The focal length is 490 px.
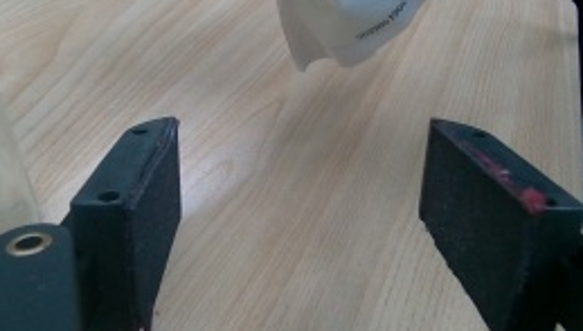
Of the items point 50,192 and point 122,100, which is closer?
point 50,192

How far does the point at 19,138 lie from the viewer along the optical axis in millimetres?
190

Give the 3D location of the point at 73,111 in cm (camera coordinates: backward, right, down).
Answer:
(-20.6, -9.6, -2.4)

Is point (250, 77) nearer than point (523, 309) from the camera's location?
No

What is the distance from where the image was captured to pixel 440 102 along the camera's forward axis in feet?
0.805

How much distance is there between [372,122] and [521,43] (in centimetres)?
14.2

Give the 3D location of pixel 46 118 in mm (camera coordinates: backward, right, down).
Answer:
(-200, -106, -20)

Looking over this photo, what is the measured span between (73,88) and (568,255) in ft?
0.677

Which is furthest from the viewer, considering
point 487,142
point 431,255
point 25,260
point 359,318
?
point 431,255

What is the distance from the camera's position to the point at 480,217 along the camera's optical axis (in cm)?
8.5

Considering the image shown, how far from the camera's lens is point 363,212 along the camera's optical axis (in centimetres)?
18.6

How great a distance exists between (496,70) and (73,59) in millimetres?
228

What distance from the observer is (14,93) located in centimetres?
20.9

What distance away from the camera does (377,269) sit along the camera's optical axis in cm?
16.9

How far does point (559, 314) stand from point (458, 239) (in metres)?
0.021

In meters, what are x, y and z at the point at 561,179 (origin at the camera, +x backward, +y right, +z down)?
(-0.217, 0.114, 0.005)

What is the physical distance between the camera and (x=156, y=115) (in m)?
0.210

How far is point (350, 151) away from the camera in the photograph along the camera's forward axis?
0.687 ft

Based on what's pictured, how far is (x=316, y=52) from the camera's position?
0.569 ft

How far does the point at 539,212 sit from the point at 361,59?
107 millimetres

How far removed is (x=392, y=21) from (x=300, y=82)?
88 millimetres

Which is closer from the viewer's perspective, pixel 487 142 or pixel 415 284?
pixel 487 142

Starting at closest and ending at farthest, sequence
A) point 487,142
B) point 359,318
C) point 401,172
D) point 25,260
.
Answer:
point 25,260 < point 487,142 < point 359,318 < point 401,172
